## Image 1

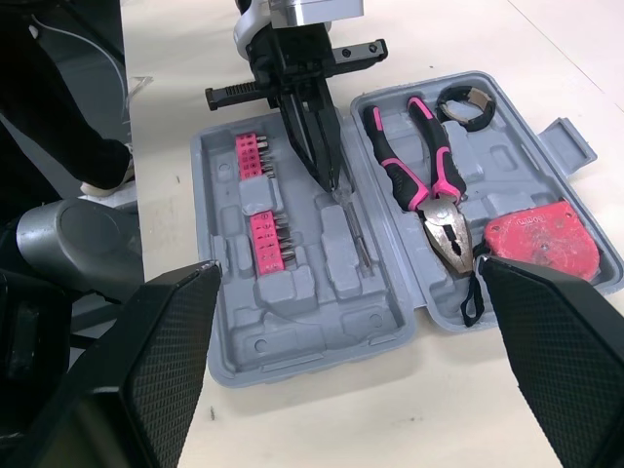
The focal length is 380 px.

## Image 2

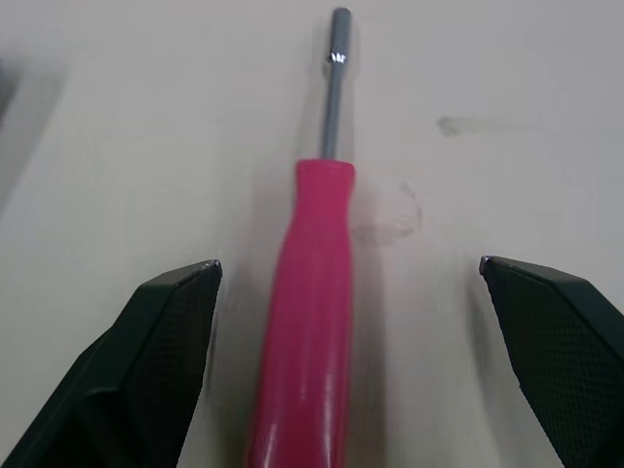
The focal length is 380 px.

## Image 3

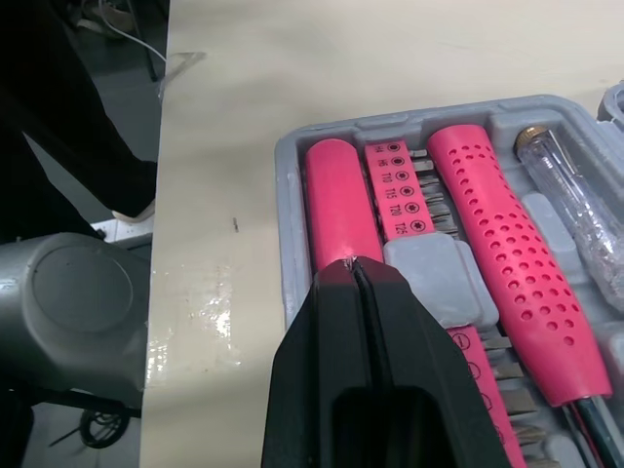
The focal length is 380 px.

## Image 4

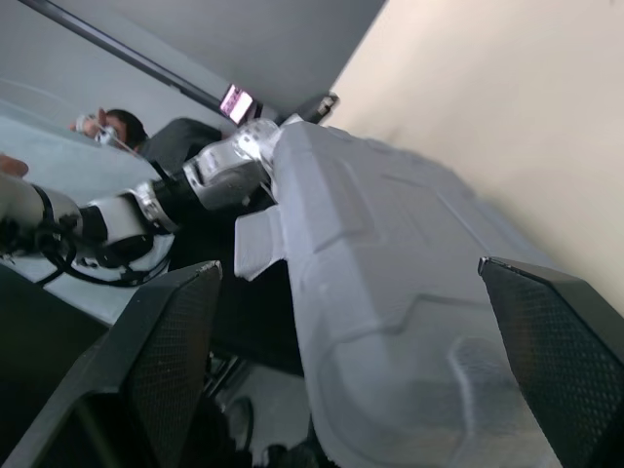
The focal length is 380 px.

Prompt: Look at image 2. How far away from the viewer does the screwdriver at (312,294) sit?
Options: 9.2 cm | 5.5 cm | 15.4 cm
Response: 9.2 cm

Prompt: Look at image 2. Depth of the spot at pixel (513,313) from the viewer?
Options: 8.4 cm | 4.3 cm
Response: 8.4 cm

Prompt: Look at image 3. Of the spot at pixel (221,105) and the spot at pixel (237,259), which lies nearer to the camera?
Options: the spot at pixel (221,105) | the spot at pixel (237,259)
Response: the spot at pixel (237,259)

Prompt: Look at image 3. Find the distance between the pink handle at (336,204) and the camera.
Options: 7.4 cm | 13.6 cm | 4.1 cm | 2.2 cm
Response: 13.6 cm

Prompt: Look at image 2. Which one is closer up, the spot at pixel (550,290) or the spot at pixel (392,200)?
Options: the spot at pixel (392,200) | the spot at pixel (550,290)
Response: the spot at pixel (550,290)

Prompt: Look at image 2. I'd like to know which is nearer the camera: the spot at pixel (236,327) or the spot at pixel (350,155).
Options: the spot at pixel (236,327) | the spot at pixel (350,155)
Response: the spot at pixel (236,327)

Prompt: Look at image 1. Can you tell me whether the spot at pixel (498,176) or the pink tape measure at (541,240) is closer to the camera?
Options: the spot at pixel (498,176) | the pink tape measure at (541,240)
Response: the pink tape measure at (541,240)

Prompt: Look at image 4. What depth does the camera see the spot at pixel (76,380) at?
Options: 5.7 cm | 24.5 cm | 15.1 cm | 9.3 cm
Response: 5.7 cm

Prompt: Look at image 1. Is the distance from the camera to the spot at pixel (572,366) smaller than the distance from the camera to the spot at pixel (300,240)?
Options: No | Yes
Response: Yes

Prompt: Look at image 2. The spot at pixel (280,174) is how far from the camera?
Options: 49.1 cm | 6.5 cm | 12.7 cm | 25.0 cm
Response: 12.7 cm

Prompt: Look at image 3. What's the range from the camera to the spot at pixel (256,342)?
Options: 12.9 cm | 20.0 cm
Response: 12.9 cm

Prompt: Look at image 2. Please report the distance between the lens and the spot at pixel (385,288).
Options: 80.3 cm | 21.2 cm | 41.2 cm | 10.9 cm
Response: 10.9 cm

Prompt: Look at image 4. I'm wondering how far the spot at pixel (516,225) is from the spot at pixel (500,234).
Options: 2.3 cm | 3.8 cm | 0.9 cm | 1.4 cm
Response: 3.8 cm

